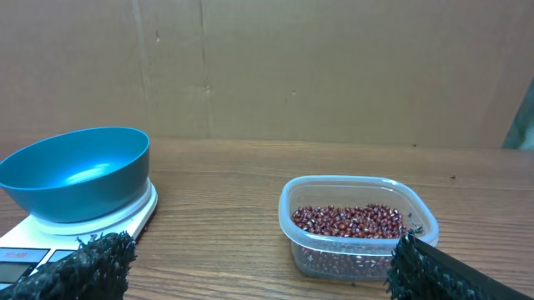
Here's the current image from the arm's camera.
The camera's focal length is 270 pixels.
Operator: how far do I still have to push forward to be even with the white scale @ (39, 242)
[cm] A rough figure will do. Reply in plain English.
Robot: Still 17 centimeters.
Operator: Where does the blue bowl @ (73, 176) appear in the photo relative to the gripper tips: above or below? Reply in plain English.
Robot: The blue bowl @ (73, 176) appears above the gripper tips in the photo.
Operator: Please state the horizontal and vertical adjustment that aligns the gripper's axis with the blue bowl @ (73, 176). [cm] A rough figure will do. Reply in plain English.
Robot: The alignment correction needed for the blue bowl @ (73, 176) in the tool frame is 29 centimeters to the left and 13 centimeters down.
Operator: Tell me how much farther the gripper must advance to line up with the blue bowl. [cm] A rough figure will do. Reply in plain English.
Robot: Around 27 centimeters to go.
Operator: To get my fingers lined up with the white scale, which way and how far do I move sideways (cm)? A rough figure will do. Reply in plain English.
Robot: 26 centimeters to the left, approximately.
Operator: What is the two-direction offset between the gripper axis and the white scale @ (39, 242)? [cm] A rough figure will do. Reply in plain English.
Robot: It's 26 centimeters to the left and 16 centimeters down.
